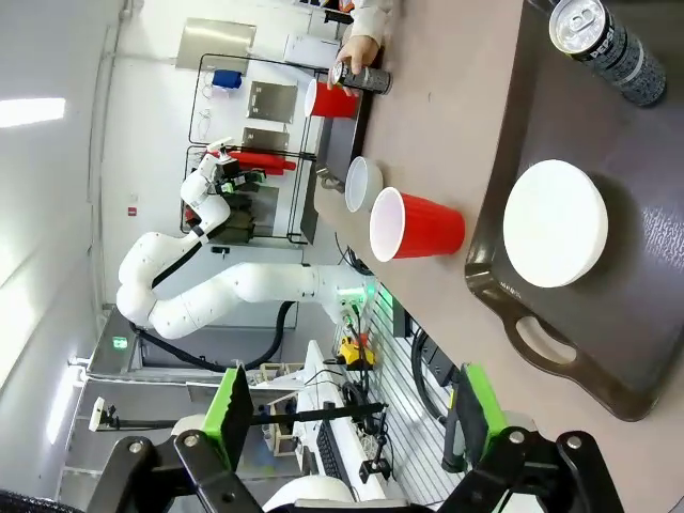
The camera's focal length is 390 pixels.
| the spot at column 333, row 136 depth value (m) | 1.06 |
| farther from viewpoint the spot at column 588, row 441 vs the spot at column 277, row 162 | spot at column 277, row 162 |
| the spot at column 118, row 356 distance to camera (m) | 3.96 |
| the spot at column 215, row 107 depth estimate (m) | 4.01 |
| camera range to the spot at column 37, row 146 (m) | 2.20 |
